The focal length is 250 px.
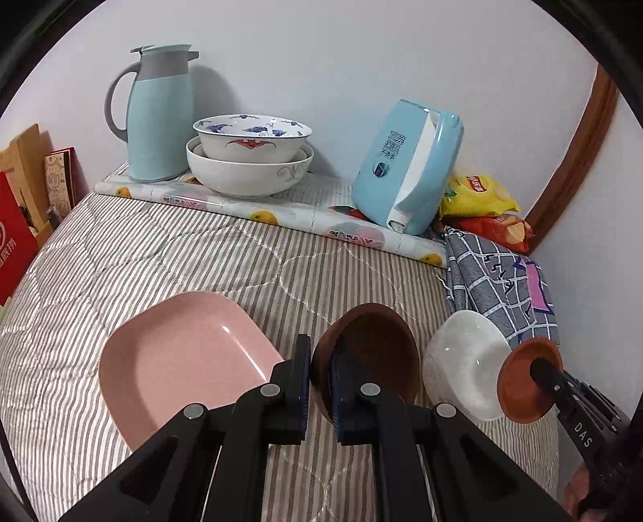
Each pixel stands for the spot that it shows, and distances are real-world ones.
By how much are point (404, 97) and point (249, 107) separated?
279mm

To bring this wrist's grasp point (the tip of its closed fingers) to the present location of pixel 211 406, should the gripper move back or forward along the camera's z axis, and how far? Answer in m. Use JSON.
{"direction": "forward", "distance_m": 0.036}

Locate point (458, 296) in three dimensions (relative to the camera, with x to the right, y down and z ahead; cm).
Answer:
(19.1, 2.3, 29.7)

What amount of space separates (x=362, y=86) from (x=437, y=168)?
9.15 inches

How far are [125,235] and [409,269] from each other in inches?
15.88

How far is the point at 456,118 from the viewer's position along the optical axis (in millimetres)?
206

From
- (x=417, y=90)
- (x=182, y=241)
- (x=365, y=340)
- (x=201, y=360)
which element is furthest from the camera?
(x=417, y=90)

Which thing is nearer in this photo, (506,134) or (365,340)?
(365,340)

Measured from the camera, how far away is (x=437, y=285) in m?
0.333

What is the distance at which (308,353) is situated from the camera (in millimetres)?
102

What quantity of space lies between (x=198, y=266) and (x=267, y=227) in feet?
0.355

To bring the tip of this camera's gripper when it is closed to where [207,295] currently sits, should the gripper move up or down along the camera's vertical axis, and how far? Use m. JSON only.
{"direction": "up", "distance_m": 0.021}

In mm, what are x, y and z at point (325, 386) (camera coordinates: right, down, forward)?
(3, 45, 98)

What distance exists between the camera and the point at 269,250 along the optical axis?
0.976 ft

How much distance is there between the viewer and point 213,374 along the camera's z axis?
181 mm

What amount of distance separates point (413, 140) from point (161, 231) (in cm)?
35.5

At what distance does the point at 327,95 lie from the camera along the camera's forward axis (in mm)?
344

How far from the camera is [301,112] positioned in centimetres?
36.9

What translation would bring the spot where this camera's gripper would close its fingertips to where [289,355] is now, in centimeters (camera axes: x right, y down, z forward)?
(-2.7, 3.7, 9.2)

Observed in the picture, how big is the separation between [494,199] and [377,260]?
272 mm

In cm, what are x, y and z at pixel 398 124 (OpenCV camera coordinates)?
(11.3, -21.6, 28.2)

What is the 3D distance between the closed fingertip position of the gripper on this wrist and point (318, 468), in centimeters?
12.7

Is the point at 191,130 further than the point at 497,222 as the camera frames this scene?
No

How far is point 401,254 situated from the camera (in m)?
0.340

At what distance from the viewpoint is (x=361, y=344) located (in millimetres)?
128

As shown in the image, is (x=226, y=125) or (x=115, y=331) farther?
(x=226, y=125)

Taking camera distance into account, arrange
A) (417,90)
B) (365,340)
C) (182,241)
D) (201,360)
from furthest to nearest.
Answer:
(417,90) > (182,241) > (201,360) > (365,340)
